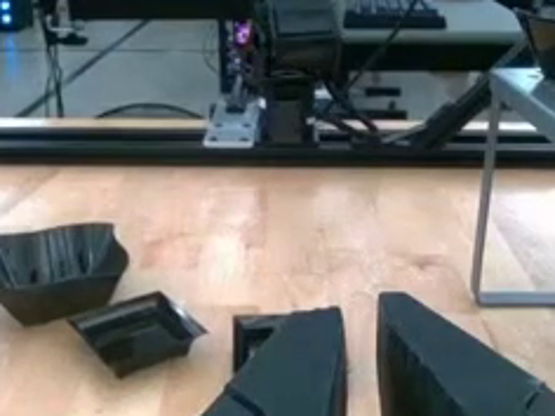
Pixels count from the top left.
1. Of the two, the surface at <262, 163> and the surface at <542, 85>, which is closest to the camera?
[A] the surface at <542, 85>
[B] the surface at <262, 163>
[A] the surface at <542, 85>
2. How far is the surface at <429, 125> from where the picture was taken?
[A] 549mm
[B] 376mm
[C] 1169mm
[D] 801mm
[D] 801mm
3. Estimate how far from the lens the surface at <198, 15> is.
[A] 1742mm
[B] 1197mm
[B] 1197mm
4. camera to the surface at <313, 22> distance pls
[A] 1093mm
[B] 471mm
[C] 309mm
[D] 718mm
[D] 718mm
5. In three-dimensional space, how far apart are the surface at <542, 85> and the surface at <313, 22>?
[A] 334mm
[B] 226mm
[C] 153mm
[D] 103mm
[A] 334mm
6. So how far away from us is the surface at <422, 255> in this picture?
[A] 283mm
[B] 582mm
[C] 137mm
[B] 582mm
